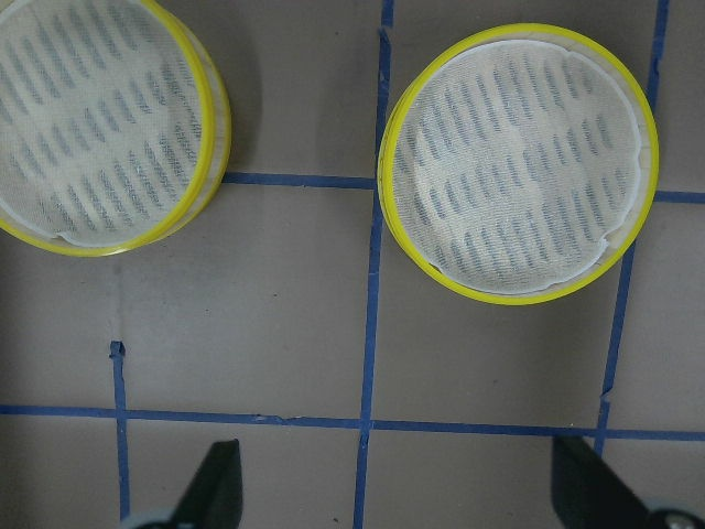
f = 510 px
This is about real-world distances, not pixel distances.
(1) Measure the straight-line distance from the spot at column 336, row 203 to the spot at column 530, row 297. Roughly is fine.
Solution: 19cm
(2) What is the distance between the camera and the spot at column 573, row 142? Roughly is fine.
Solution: 43cm
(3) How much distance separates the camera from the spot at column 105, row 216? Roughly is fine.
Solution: 43cm
